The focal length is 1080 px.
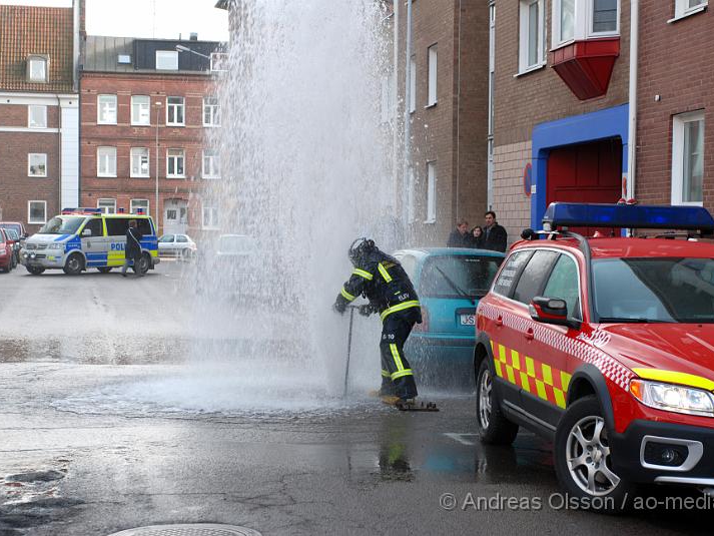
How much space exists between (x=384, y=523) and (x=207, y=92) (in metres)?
69.2

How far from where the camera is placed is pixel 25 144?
69958 mm

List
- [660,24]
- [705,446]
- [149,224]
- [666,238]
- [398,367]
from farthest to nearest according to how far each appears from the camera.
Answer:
[149,224] > [660,24] > [398,367] > [666,238] > [705,446]

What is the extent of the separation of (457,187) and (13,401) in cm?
1721

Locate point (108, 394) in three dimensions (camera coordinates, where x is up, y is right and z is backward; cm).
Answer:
(-128, -253, -1106)

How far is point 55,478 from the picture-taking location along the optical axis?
7.07 m

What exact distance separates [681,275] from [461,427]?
2847mm

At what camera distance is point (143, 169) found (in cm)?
7147

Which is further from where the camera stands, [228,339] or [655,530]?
[228,339]

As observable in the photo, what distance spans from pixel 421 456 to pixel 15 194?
66628 mm

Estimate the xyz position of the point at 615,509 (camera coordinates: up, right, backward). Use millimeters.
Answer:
(-1352, 1447, -6045)

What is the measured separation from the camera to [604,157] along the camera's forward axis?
20.0 meters

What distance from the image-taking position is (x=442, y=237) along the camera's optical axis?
27111mm

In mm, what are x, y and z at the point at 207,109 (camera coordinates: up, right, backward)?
(10418, -9823, -71471)

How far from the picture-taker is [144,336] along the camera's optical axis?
694 inches

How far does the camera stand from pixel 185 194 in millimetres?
72871

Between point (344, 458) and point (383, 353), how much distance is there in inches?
103

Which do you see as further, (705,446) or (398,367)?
(398,367)

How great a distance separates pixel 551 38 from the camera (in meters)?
18.8

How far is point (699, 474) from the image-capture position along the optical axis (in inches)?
218

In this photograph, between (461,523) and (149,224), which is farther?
(149,224)

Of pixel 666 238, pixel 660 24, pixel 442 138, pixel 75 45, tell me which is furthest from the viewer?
pixel 75 45

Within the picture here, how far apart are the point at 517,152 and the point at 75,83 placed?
54.8 metres
